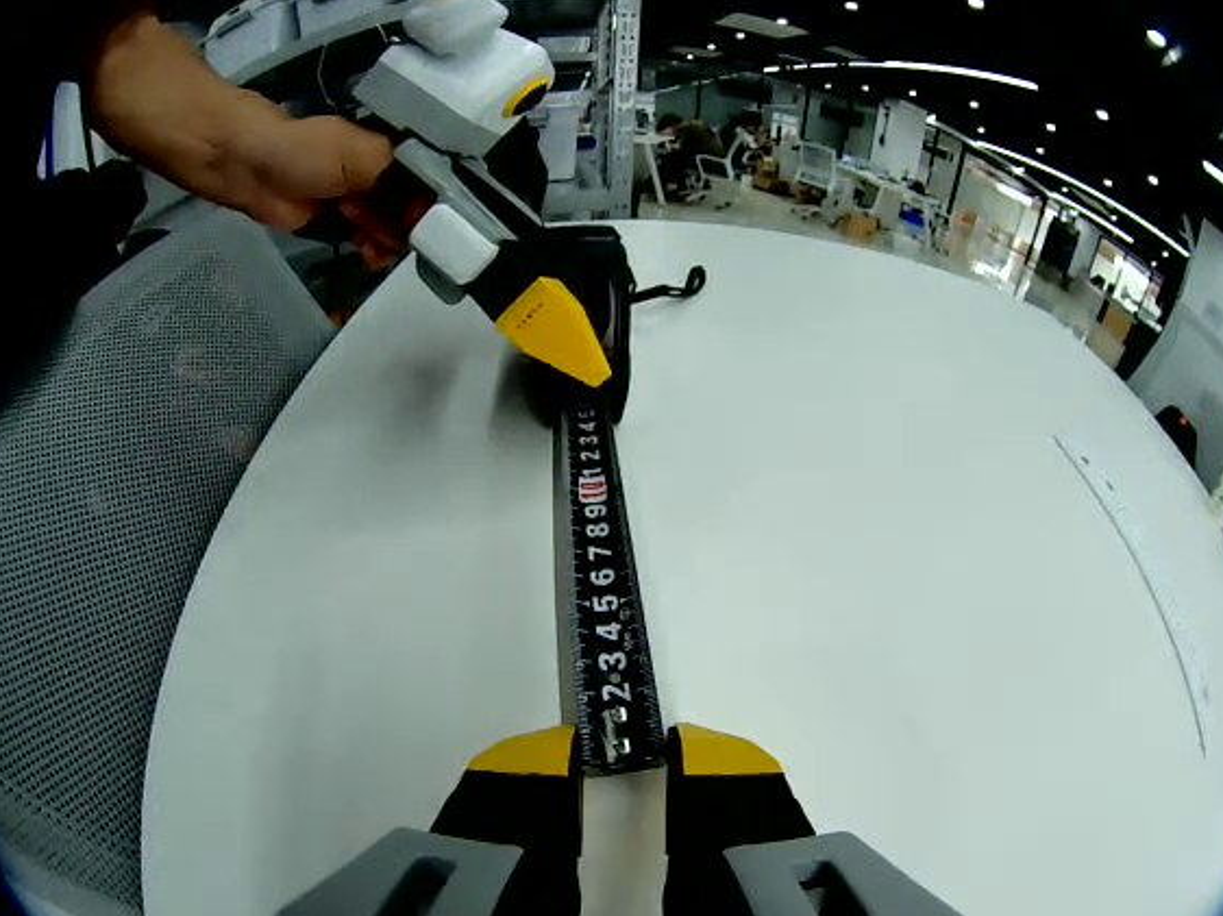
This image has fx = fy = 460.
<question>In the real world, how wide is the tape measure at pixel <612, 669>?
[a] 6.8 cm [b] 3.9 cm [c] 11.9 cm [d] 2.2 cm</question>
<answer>d</answer>
